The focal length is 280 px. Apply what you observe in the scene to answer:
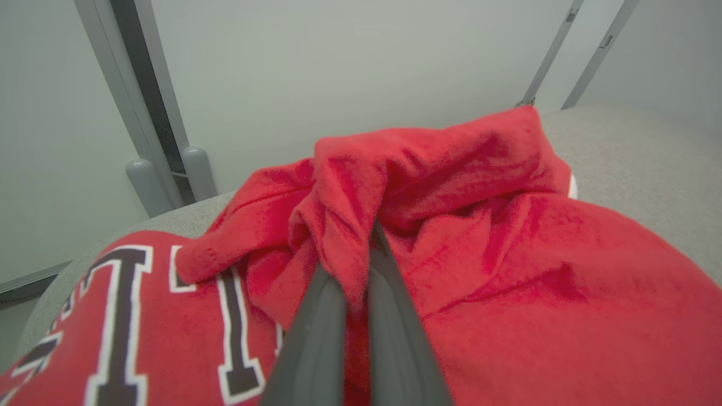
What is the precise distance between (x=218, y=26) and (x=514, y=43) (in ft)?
2.600

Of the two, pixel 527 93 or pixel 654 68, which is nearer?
pixel 654 68

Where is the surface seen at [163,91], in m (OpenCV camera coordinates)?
(-0.278, -0.157, 0.385)

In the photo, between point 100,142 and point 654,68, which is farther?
point 654,68

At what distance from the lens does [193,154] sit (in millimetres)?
466

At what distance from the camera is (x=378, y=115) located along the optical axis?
0.660 m

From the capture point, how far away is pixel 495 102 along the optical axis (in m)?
0.927

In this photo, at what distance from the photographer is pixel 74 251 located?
0.439m

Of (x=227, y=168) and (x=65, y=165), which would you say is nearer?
(x=65, y=165)

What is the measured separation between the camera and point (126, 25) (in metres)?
0.319

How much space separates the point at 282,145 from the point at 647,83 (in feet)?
3.156

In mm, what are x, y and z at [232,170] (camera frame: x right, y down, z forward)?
(-242, -60, 529)

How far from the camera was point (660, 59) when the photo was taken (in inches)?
25.68

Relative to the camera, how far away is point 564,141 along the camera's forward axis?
16.16 inches

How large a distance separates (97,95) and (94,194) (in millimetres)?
158

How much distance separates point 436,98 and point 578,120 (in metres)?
0.339

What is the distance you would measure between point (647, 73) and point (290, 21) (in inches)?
36.14

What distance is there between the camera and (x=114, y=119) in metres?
0.370

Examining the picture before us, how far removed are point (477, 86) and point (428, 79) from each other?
0.235 metres

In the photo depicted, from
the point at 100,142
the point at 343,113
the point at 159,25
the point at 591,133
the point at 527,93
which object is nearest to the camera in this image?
the point at 159,25

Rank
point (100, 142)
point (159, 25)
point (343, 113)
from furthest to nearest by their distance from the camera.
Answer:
point (343, 113), point (100, 142), point (159, 25)

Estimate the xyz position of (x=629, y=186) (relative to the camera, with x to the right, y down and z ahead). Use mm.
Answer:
(327, -17, 318)

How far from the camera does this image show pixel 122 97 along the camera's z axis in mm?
361
